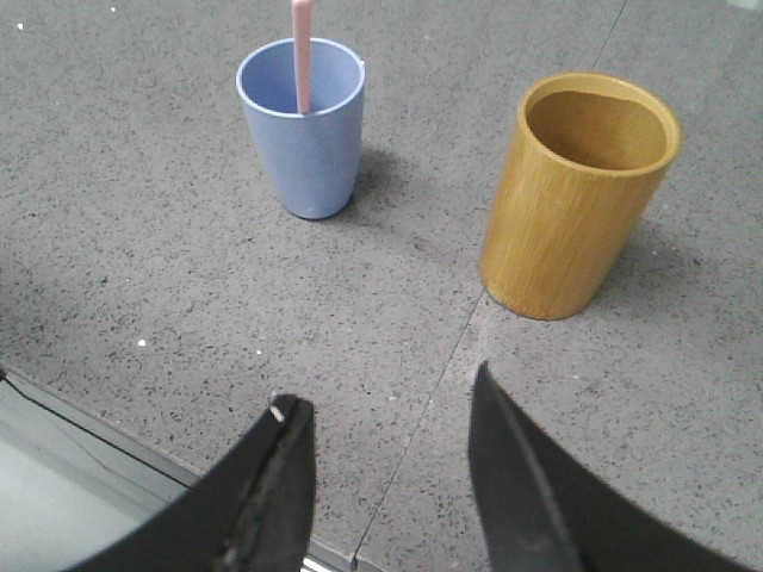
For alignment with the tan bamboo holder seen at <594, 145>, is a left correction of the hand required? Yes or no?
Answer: No.
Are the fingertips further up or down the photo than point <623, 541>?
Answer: Up.
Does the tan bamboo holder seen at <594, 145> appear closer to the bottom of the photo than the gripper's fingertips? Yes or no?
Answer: No.
